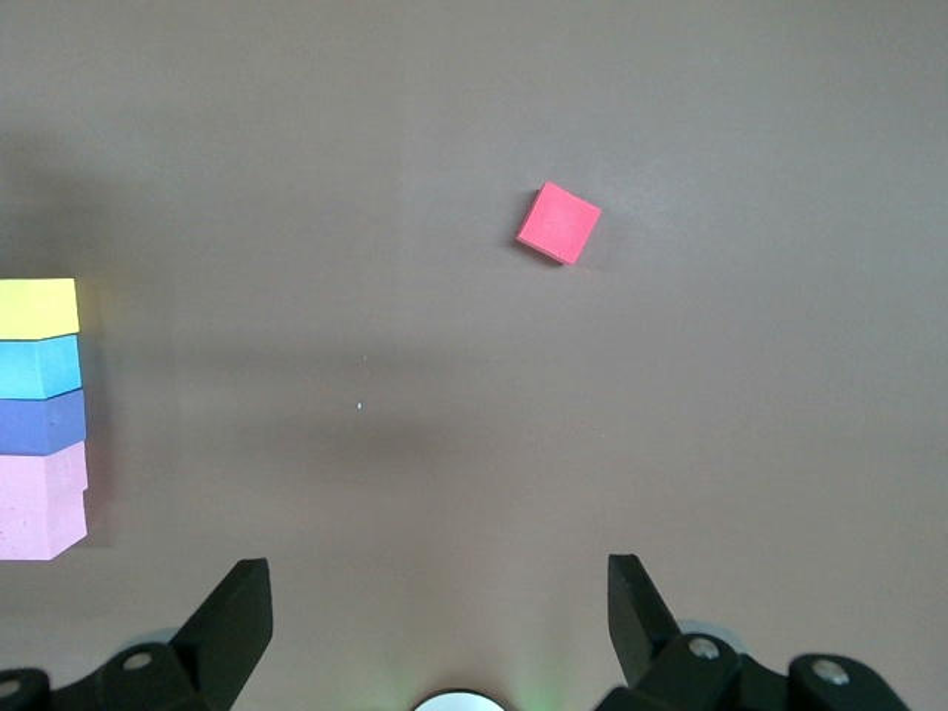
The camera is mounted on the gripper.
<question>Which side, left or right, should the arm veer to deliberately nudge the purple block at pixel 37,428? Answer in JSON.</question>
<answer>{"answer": "left"}</answer>
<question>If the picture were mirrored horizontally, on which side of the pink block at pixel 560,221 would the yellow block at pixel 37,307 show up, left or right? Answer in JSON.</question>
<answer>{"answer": "right"}</answer>
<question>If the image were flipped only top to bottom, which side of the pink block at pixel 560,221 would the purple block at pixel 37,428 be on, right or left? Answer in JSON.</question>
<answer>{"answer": "left"}</answer>
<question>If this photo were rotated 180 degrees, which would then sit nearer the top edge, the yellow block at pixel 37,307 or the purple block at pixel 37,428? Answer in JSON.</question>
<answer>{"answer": "the purple block"}</answer>
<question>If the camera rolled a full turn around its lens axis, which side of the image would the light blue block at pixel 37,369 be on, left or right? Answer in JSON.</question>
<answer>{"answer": "left"}</answer>
